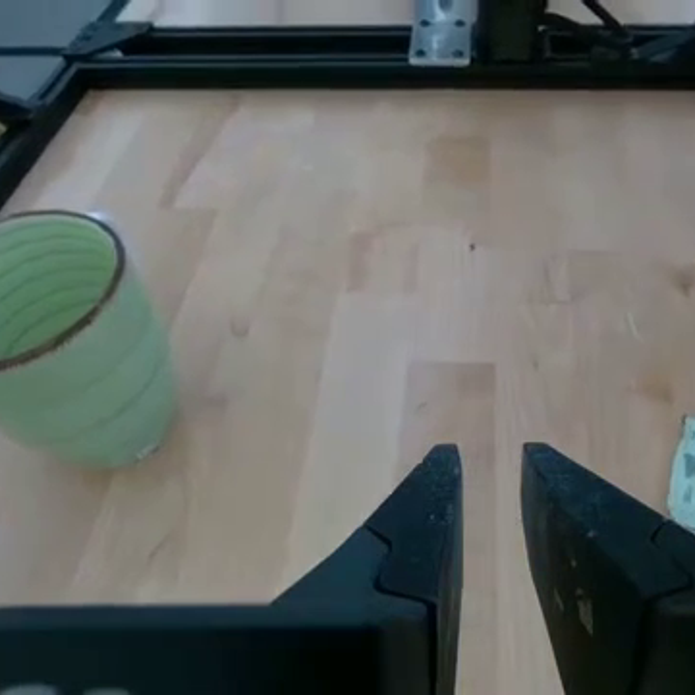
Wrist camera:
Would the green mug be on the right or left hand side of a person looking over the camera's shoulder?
left
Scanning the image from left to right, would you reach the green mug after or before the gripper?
before
